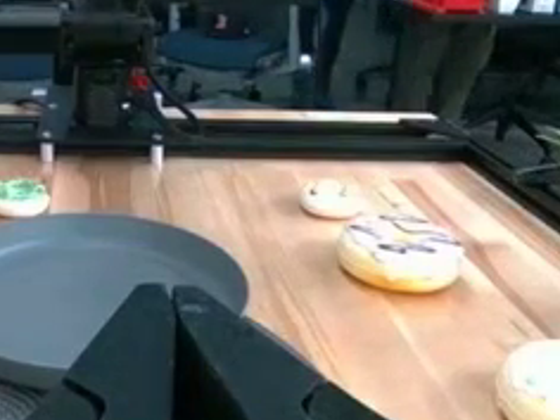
what's the real distance pixel (x=442, y=39) to pixel (x=430, y=20)
Options: 7.1 inches | 3.4 inches

7.1 inches

Pixel (x=15, y=115) is it farther from camera than pixel (x=264, y=271)?
Options: No | Yes

Yes

Could you figure out which of pixel (x=471, y=34) and pixel (x=376, y=276) is farther away?
Options: pixel (x=471, y=34) | pixel (x=376, y=276)

pixel (x=471, y=34)

how far away is pixel (x=442, y=39) from the camera in this shot
Options: 421.1 inches | 102.5 inches | 50.6 inches | 207.8 inches

102.5 inches

